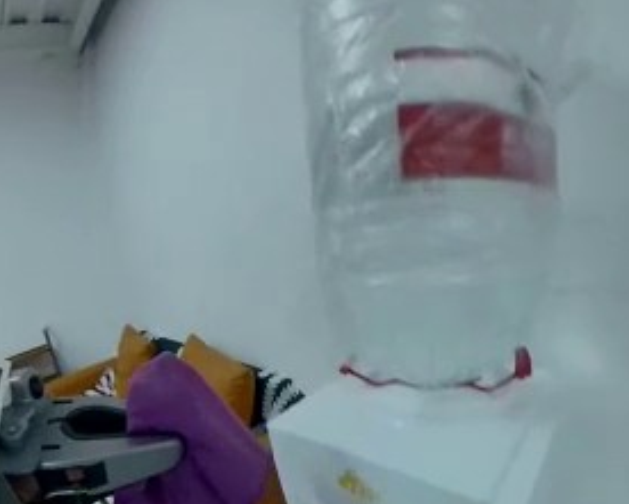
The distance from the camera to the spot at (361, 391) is 0.397 metres.
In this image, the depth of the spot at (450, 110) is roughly 0.263 metres.
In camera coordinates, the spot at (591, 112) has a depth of 0.416 metres.
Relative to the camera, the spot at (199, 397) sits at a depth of 0.255 metres.
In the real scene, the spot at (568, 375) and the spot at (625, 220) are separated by 0.264 metres, point to point.
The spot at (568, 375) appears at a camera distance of 0.427 metres.
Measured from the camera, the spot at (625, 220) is 0.378 metres away.
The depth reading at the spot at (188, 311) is 1.516 metres.
